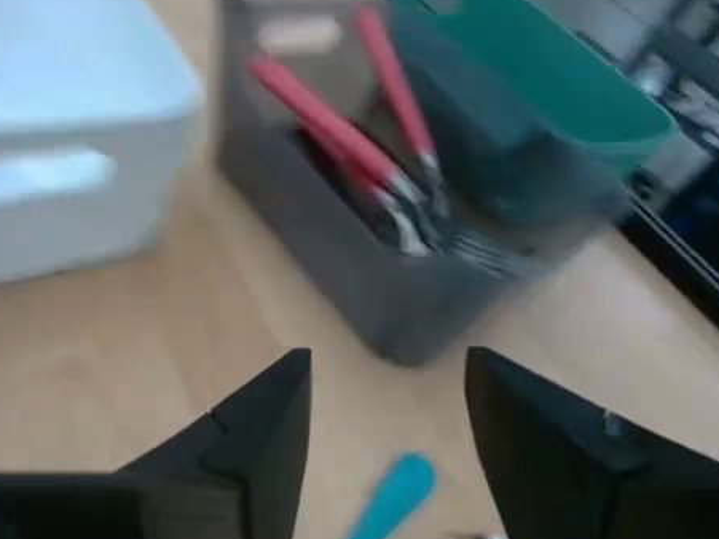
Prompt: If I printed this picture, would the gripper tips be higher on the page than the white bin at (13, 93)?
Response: No

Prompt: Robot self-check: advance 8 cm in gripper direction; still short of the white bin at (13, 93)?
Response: Yes

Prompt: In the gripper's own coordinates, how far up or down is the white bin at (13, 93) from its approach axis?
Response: 5.1 cm up

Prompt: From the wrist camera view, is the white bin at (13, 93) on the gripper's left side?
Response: Yes

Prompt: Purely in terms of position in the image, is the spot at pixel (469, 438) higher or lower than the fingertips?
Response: Lower

